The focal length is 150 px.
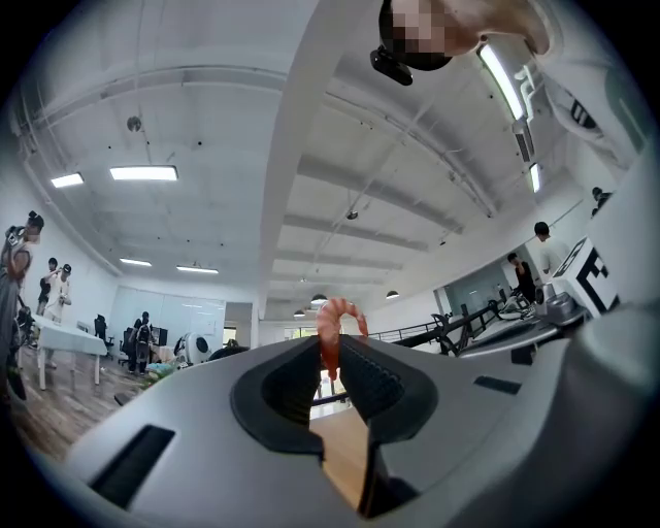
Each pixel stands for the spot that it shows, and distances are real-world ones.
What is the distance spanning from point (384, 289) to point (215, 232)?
7.301 m

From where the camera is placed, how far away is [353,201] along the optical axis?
326.2 centimetres

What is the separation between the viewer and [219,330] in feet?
13.503

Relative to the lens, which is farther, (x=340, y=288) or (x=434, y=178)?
(x=340, y=288)

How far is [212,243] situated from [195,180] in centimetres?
219.2

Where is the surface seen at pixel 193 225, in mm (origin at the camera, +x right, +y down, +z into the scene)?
(-3443, -919, 3144)

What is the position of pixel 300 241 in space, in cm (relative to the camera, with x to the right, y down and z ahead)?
(-85.3, -58.1, 448.9)

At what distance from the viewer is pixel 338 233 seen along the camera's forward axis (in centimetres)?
416.3

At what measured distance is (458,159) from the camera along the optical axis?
6.687ft

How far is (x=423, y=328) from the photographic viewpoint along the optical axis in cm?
566.4

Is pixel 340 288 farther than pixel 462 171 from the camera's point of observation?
Yes

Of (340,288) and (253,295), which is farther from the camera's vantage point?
(340,288)

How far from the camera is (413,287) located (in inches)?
248.54

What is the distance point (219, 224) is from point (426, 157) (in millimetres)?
4592

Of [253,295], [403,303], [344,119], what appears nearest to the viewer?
[344,119]

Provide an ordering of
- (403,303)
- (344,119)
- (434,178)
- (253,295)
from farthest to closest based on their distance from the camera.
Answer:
(403,303), (253,295), (434,178), (344,119)

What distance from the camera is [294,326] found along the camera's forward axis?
754.1 centimetres

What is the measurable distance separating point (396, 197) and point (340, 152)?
5.571ft

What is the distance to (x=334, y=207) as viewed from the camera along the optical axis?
349.6cm

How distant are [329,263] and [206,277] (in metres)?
4.273

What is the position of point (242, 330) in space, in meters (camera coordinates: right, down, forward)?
(-3.096, 2.463, 4.874)

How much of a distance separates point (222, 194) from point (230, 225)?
0.978m

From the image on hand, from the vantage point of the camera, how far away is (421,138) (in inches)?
70.50
